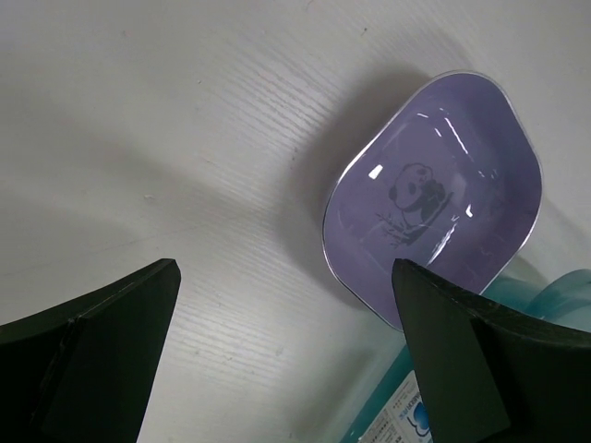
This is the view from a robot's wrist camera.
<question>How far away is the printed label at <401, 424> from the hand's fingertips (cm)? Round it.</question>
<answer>16 cm.</answer>
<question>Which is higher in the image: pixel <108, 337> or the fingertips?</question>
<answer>The fingertips.</answer>
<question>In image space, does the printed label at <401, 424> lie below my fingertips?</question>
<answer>Yes.</answer>
